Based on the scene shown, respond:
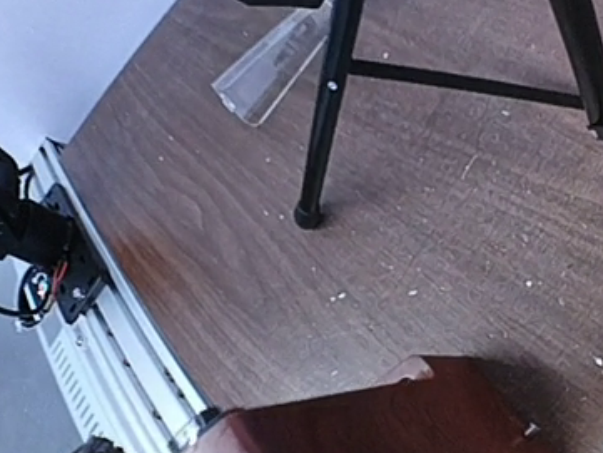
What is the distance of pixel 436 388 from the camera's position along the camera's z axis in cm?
22.4

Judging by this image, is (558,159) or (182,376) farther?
(182,376)

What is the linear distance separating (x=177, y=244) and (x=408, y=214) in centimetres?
21.6

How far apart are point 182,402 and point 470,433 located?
0.262m

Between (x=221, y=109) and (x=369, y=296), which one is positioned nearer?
(x=369, y=296)

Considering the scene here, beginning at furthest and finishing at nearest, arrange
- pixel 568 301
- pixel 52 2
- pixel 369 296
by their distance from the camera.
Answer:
pixel 52 2
pixel 369 296
pixel 568 301

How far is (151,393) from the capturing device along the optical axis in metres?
0.438

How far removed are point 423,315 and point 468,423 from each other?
11.8cm

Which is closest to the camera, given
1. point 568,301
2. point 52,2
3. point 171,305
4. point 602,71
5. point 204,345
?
point 602,71

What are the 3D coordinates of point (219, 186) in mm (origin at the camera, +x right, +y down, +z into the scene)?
(-70, -34, 481)

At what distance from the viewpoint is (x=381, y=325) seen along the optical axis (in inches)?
13.64

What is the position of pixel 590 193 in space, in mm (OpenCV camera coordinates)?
(166, -17, 297)

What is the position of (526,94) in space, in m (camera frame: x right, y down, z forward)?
(0.122, -0.070, 0.283)

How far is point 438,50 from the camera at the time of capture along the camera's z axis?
0.400 meters

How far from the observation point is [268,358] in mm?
386

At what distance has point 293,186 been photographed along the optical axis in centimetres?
43.2

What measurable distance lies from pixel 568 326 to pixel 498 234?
0.234ft

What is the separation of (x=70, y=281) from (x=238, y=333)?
229 millimetres

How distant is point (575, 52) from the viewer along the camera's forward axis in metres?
0.233

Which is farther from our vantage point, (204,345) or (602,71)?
(204,345)

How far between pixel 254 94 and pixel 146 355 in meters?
0.247

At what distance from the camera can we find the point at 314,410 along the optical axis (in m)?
0.162

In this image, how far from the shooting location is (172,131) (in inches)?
21.92
